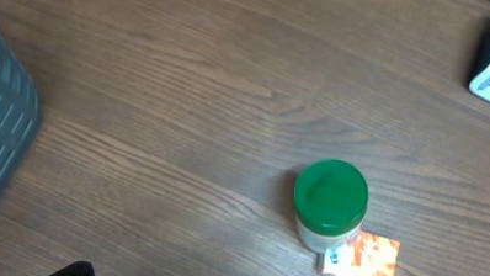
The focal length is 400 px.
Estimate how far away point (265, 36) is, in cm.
47.5
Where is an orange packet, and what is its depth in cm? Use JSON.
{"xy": [358, 261], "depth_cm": 40.5}
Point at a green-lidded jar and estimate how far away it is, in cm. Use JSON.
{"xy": [331, 186], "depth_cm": 35.5}
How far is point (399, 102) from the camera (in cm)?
48.5
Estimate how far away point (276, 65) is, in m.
0.468
